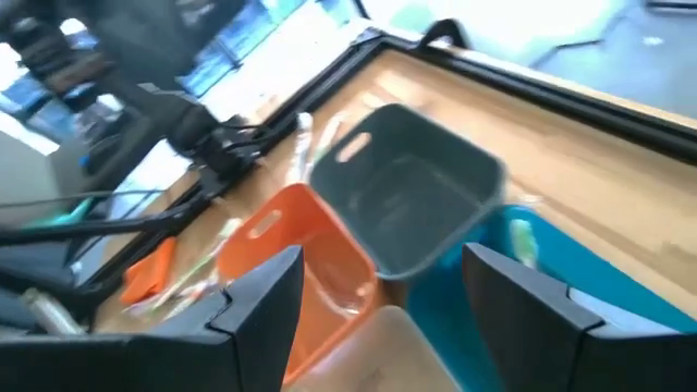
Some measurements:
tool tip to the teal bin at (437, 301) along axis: 0.167 m
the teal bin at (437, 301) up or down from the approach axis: down
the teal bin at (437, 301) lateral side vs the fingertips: right
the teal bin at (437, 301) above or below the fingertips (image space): below
